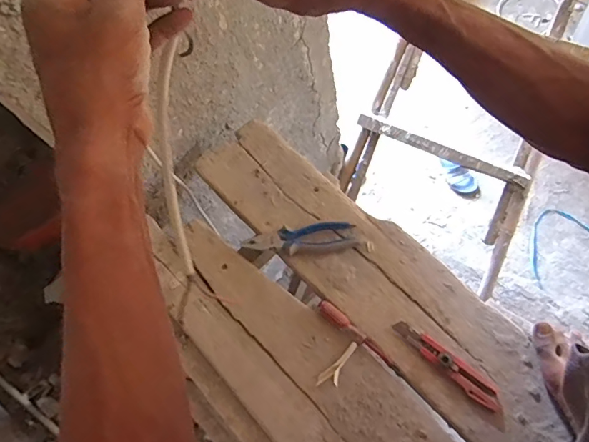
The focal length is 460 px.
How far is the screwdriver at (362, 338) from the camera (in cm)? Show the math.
Edge pixels: (318, 302), (398, 369)
Actual span across the view ≈ 15.5 cm
Span in the image = √((398 - 318)² + (369 - 302)²) = 104 px
Distance from the camera = focal length · actual span / span in the image = 460 · 15.5 / 104 = 68.6 cm
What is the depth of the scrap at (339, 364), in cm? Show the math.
Edge pixels: (358, 343), (315, 385)
Actual span across the view ≈ 8.7 cm
Span in the image = √((358 - 315)² + (385 - 343)²) = 60 px
Distance from the camera = focal length · actual span / span in the image = 460 · 8.7 / 60 = 66.7 cm
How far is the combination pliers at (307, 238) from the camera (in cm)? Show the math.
Edge pixels: (241, 247), (362, 238)
Actual span across the view ≈ 20.1 cm
Span in the image = √((362 - 241)² + (247 - 238)²) = 121 px
Distance from the camera = focal length · actual span / span in the image = 460 · 20.1 / 121 = 76.4 cm
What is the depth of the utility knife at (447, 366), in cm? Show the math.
Edge pixels: (396, 323), (501, 411)
Actual span across the view ≈ 19.8 cm
Span in the image = √((501 - 396)² + (411 - 323)²) = 137 px
Distance from the camera = focal length · actual span / span in the image = 460 · 19.8 / 137 = 66.5 cm
